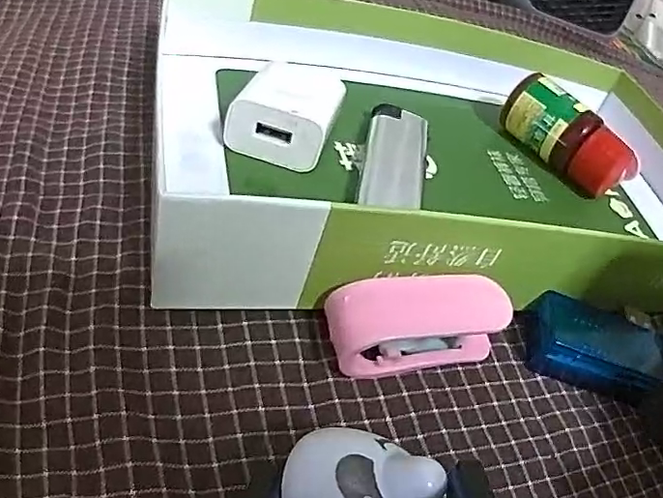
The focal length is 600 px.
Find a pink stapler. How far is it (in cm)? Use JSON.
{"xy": [415, 323], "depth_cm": 14.3}
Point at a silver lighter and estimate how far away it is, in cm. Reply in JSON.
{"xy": [392, 154], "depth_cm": 19.9}
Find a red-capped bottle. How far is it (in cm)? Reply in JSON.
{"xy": [569, 134], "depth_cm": 22.7}
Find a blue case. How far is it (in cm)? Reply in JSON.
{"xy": [598, 342], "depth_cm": 17.0}
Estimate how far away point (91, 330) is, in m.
0.135
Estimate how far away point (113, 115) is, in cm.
18.9
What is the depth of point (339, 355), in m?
0.143
